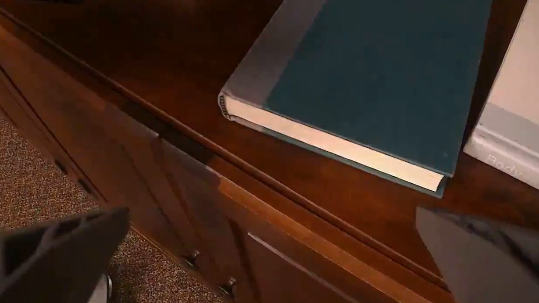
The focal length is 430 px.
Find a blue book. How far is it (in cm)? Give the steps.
Pixel: (359, 73)
Edge pixels: (277, 10), (475, 81)
Size in pixels = sqrt((475 - 277)**2 + (81 - 10)**2) = 210 px
Actual size ~ 15.8 cm
Depth = focal length * actual size / size in pixels = 430 * 15.8 / 210 = 32.4 cm
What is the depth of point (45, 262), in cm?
7.3
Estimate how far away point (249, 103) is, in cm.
28.8
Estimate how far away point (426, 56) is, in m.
0.304
